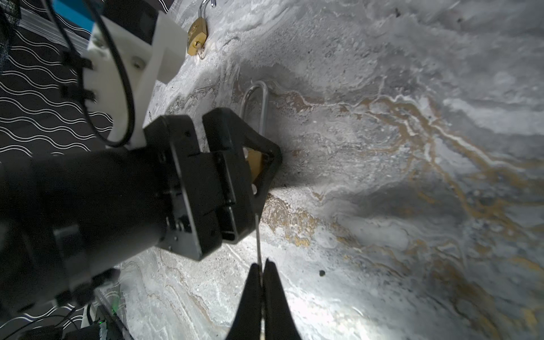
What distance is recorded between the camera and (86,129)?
0.654 m

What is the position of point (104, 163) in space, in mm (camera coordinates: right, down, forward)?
(-74, -1, 90)

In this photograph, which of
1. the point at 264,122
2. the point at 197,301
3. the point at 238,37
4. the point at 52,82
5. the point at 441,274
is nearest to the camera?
the point at 441,274

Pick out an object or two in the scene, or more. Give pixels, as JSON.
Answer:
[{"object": "key", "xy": [258, 235]}]

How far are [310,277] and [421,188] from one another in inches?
3.44

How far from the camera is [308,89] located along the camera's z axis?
0.163m

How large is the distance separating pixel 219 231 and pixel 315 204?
0.248 ft

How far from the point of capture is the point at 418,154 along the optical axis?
0.346 ft

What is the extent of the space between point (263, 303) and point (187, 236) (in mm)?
46

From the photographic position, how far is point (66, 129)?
0.617 metres

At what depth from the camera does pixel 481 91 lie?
93 millimetres

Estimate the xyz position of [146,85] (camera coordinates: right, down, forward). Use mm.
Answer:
(-71, -46, 117)

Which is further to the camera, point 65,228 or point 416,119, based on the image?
point 416,119

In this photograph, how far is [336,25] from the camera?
155 millimetres

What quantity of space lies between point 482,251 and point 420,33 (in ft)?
0.376

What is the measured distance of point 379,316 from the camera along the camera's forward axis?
10.5cm

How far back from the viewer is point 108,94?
4.51 inches

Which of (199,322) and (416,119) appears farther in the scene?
(199,322)
